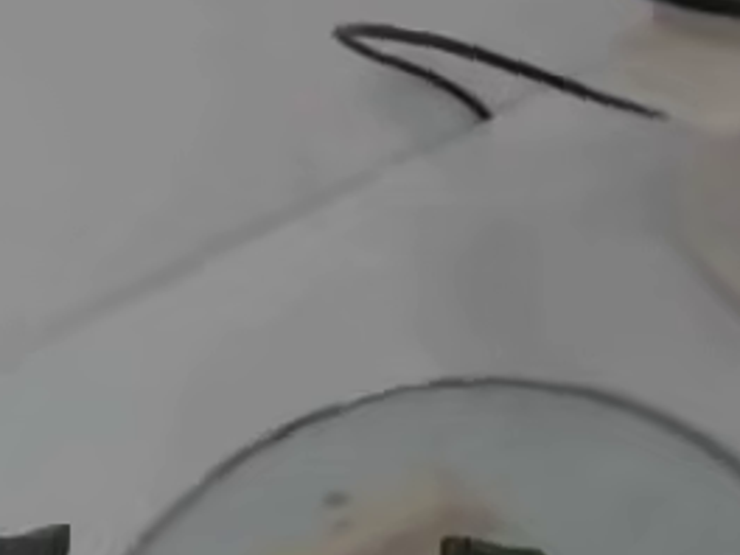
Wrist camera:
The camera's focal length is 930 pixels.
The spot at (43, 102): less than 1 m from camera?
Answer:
Yes.
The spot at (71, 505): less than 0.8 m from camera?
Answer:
Yes.
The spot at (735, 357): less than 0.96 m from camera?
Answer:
Yes.
